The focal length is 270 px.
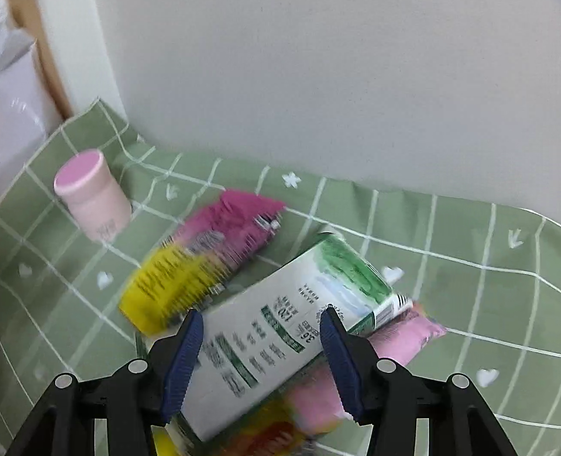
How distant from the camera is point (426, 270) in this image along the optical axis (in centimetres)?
15.8

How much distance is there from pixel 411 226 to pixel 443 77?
4.03 inches

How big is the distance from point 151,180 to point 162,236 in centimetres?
6.6

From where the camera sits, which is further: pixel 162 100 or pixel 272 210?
pixel 162 100

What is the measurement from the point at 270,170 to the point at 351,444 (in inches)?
7.71

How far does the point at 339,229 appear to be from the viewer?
184 mm

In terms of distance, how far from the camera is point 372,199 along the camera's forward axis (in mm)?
183

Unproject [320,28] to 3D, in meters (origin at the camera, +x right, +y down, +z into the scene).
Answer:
(0.026, -0.121, 0.126)

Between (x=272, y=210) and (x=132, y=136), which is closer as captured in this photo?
(x=272, y=210)

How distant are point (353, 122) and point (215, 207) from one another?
114 millimetres

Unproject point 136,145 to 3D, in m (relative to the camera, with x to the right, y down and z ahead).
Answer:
(-0.148, -0.090, 0.239)

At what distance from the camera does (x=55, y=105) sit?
159 millimetres

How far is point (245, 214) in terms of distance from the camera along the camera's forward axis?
0.179m

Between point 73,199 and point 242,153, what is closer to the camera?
point 73,199

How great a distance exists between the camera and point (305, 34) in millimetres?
132

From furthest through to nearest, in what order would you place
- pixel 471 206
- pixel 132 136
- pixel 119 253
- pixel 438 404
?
1. pixel 132 136
2. pixel 119 253
3. pixel 471 206
4. pixel 438 404

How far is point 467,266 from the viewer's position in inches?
5.62

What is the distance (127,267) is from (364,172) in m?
0.185

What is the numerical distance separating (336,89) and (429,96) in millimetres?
60

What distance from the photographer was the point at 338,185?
0.194 metres

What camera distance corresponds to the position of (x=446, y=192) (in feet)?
0.535

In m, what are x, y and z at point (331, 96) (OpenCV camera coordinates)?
(0.035, -0.087, 0.159)

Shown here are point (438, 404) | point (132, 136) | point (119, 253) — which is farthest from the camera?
point (132, 136)
